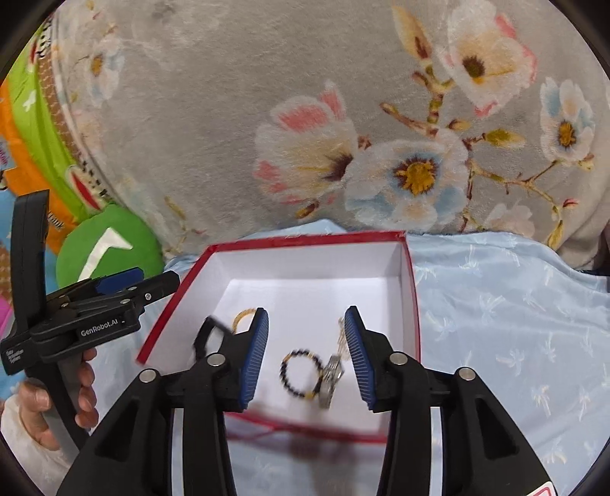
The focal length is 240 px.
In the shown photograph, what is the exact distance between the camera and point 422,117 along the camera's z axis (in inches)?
9.77

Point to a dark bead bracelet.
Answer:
[299, 376]

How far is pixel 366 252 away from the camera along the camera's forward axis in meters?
0.33

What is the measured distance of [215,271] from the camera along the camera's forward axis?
409 millimetres

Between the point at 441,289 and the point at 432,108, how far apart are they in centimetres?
25.9

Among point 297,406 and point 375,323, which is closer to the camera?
point 297,406

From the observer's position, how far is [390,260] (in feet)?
1.08

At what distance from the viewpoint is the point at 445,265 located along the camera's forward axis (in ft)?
1.07

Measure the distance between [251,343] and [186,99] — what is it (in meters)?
0.38

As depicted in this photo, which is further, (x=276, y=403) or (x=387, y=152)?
(x=387, y=152)

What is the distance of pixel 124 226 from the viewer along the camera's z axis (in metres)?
0.50

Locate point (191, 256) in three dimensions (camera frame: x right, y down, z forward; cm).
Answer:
(-29.9, -0.1, 56.5)

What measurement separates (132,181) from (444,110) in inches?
24.29

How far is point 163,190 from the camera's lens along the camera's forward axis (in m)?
0.42

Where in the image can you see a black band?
[204, 336]

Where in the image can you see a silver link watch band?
(331, 380)

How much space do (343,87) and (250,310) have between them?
1.177ft

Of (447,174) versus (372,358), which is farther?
(447,174)

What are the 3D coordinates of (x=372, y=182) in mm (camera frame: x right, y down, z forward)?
(103, -116, 349)

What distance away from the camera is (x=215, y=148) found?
0.34m
